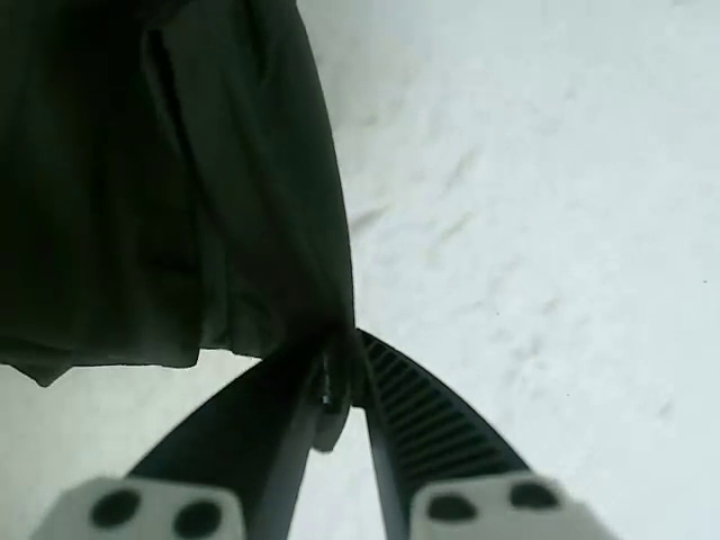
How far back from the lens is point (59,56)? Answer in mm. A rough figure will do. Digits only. 154
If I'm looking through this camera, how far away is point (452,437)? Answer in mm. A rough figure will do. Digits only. 94
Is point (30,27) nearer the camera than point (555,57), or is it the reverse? point (30,27)
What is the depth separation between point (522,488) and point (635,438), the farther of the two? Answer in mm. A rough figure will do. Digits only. 146
